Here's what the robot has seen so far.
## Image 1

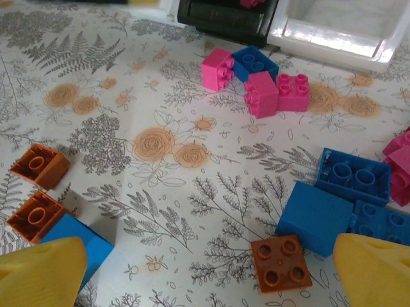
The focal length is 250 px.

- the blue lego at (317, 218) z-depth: 16 cm
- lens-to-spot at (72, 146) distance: 25 cm
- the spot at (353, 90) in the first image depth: 26 cm
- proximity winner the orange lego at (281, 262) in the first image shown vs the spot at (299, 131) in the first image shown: the orange lego at (281, 262) in the first image shown
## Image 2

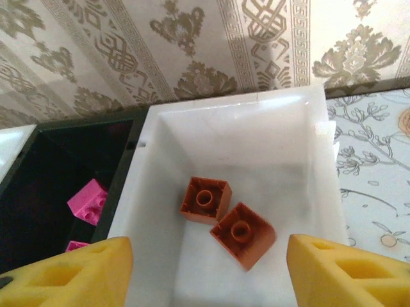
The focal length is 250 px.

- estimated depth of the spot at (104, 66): 26 cm
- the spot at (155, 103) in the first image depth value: 28 cm
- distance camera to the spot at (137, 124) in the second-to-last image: 26 cm
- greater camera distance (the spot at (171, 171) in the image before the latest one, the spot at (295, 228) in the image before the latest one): the spot at (171, 171) in the image before the latest one
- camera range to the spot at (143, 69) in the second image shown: 25 cm
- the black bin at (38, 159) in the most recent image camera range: 22 cm
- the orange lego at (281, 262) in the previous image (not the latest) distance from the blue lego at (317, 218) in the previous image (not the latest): 4 cm
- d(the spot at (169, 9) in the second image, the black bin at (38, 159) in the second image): 17 cm
